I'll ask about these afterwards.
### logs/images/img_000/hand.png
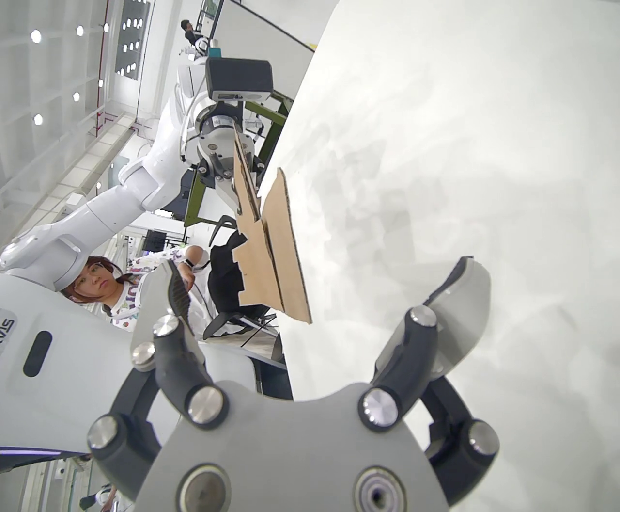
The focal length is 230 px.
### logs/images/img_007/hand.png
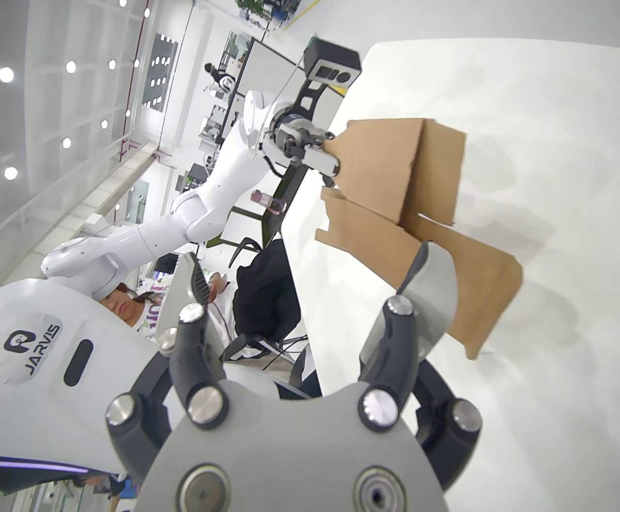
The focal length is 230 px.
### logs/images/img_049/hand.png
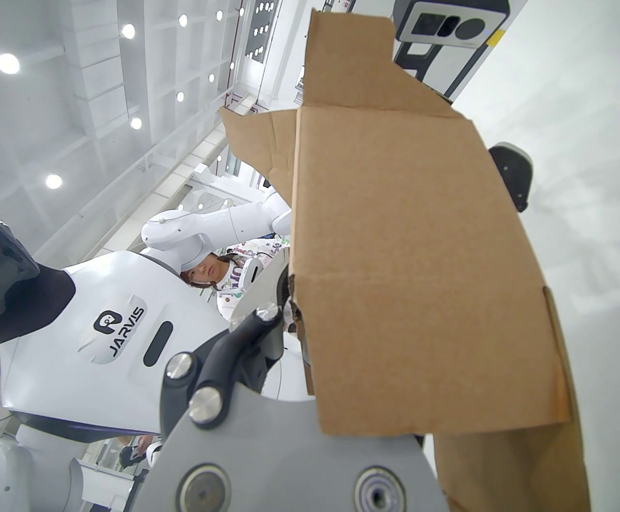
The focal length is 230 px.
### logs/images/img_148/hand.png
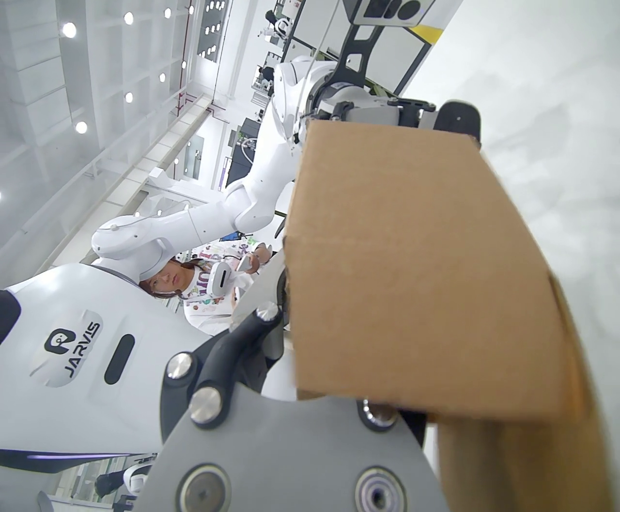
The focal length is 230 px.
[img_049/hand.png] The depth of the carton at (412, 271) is 6.7 centimetres.
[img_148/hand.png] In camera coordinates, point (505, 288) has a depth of 6.1 centimetres.
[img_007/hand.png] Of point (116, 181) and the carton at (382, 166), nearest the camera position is the carton at (382, 166).
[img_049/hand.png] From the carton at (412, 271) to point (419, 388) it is 3.0 centimetres.
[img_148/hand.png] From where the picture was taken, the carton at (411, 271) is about 6.3 centimetres away.
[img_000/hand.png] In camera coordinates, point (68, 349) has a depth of 33.9 centimetres.
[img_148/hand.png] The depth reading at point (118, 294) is 36.1 centimetres.
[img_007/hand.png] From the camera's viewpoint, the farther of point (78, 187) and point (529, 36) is point (78, 187).
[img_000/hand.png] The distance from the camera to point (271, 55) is 140.5 centimetres.
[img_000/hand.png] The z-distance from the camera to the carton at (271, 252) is 17.4 centimetres.
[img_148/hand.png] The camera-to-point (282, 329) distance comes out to 8.3 centimetres.
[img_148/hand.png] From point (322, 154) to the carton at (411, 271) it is 5.9 centimetres.
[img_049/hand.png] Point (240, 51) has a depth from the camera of 603.2 centimetres.
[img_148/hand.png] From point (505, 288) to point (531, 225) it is 25.1 centimetres.
